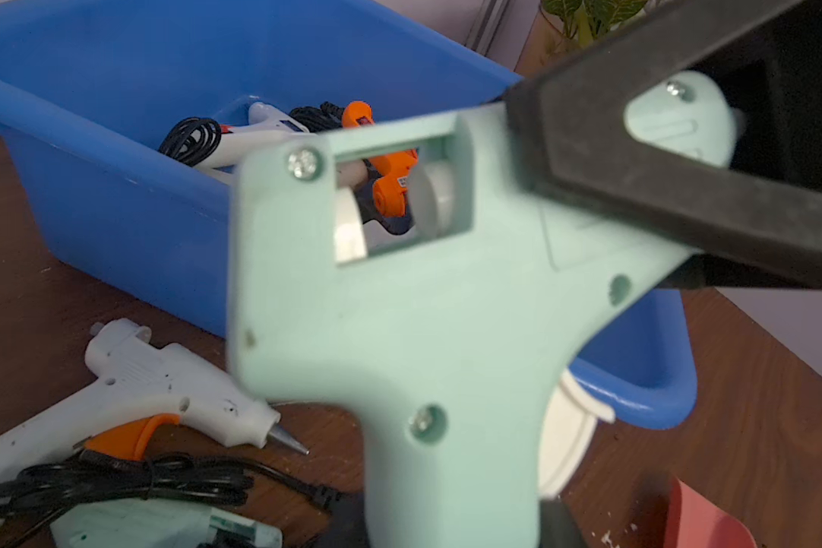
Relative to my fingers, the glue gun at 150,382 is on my left.
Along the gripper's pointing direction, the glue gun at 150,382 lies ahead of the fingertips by 5.1 inches.
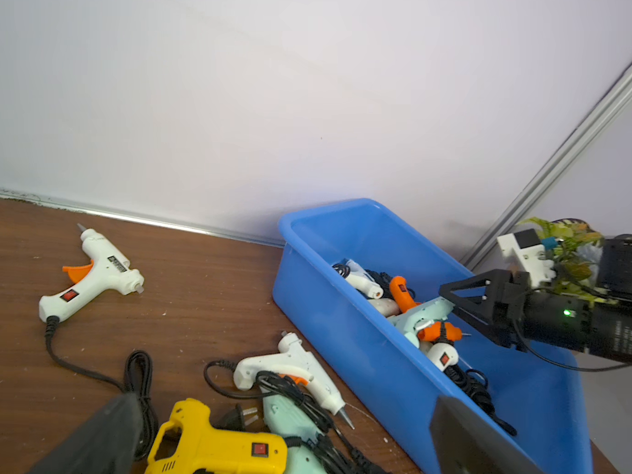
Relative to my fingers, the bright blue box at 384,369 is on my right.
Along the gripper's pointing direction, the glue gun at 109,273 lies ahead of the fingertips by 9.7 inches.
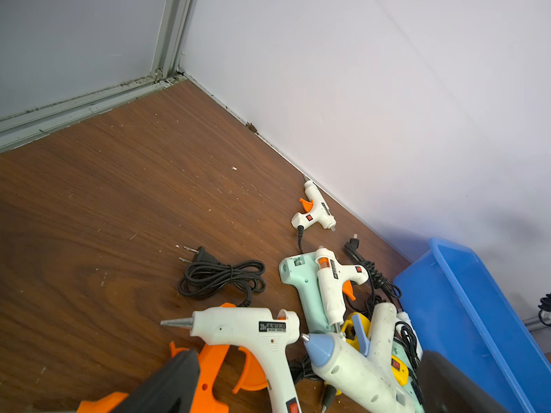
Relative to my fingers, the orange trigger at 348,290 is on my right.
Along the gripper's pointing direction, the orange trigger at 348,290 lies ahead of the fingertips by 8.2 inches.
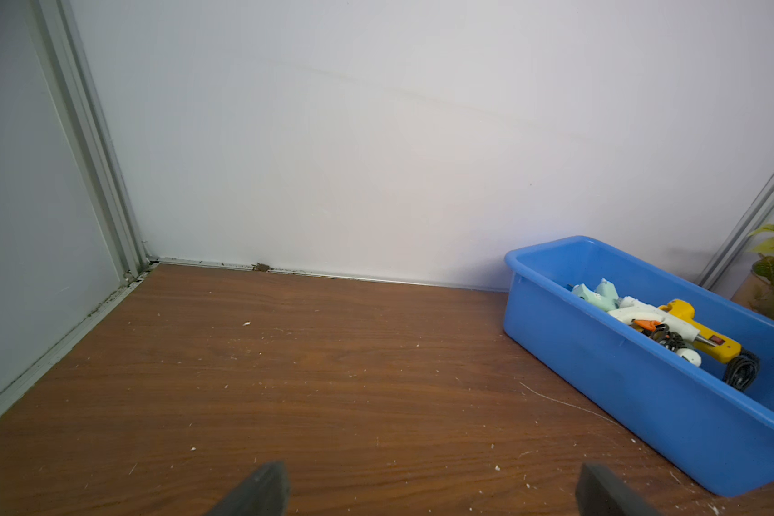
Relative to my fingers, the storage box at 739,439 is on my right.
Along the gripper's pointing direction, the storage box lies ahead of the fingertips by 5.9 inches.
